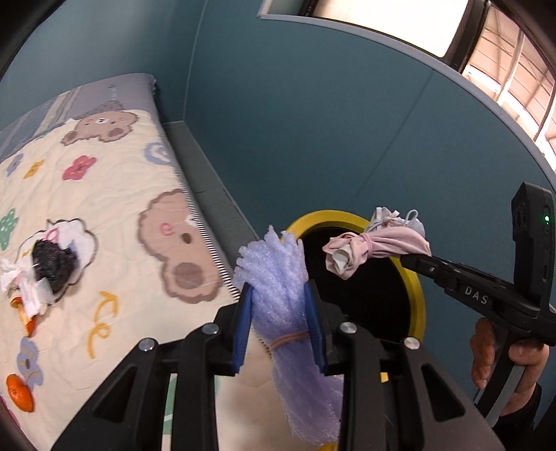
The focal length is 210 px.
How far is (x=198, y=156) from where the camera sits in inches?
47.09

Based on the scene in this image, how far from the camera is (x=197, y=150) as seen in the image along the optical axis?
48.57 inches

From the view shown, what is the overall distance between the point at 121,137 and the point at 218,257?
37.5cm

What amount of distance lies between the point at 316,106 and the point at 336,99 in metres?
0.07

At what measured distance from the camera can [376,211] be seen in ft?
0.65

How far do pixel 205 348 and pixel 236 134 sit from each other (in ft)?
3.09

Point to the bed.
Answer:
(115, 207)

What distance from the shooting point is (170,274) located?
230 millimetres

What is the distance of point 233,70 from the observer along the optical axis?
71.9cm

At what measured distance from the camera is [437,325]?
1.203ft

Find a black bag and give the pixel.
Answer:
(52, 261)

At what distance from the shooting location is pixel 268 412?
163mm

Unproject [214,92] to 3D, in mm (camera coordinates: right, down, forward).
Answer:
(-330, -754, 901)

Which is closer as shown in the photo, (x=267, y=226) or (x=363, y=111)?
(x=363, y=111)

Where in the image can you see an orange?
[19, 397]

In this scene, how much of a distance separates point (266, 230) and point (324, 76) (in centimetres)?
61.7

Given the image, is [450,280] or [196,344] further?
[450,280]

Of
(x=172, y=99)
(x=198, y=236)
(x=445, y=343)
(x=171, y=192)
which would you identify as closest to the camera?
(x=198, y=236)

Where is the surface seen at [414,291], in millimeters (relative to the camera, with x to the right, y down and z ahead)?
(238, 97, 308)

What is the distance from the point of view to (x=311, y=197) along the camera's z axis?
62.0cm
